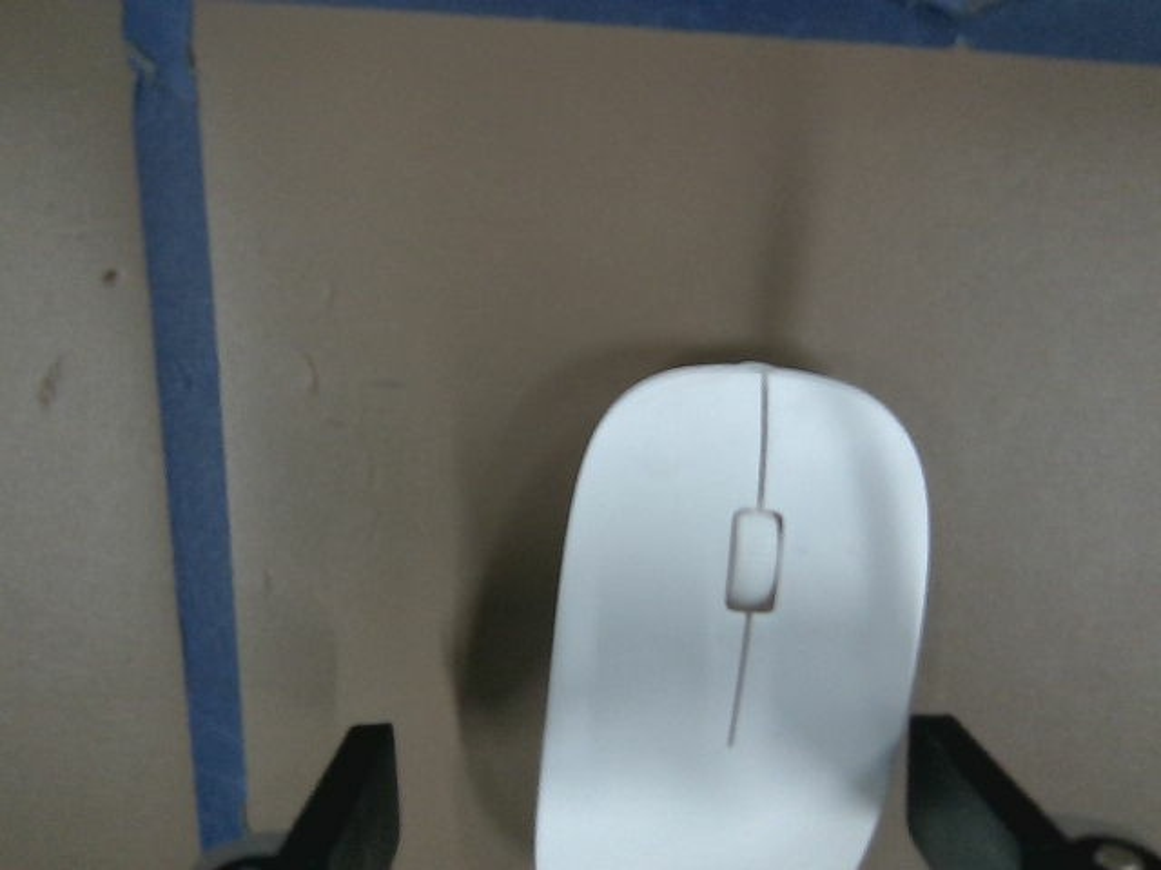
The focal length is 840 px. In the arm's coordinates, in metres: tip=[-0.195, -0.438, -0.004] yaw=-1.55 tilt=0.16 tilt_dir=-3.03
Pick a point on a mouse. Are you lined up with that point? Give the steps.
Mouse: pixel (744, 600)
Spot straight below the gripper: (648, 744)
Error right in the image ≈ 0.012 m
Error up in the image ≈ 0.042 m
Image right, in the arm's axes = (cos(yaw), sin(yaw)) = (cos(-1.55), sin(-1.55)) = (0.021, -1.000)
Image up, in the arm's axes = (-sin(yaw), cos(yaw)) = (1.000, 0.021)
Move = error right × image right + error up × image up = 0.012 × (0.021, -1.000) + 0.042 × (1.000, 0.021) = (0.042, -0.011) m
New position = tip + move = (-0.195, -0.438) + (0.042, -0.011) = (-0.153, -0.449) m
Length of the move = √(0.042² + (-0.011)²) = 0.043 m
Lined up (within 0.02 m)? 0.043 ≥ 0.02, so no
